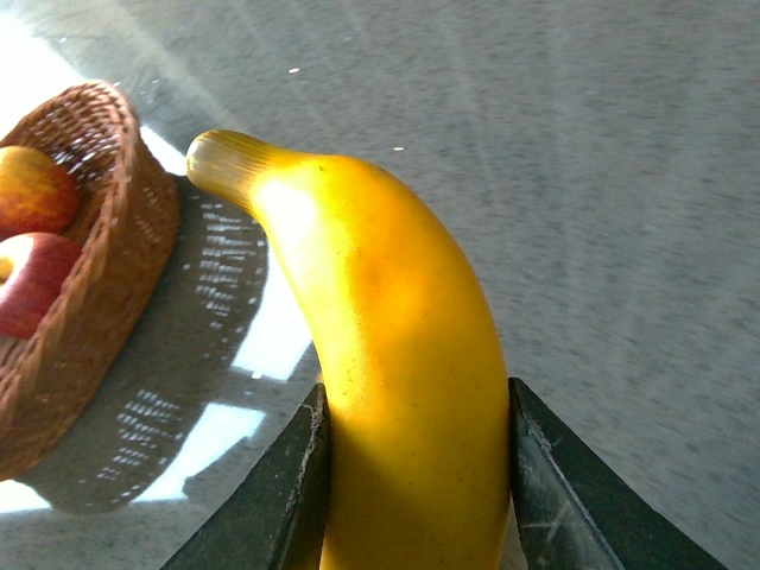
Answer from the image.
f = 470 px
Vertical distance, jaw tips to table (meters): 0.142
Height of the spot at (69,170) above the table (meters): 0.030
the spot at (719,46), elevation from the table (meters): 0.000
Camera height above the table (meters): 0.239
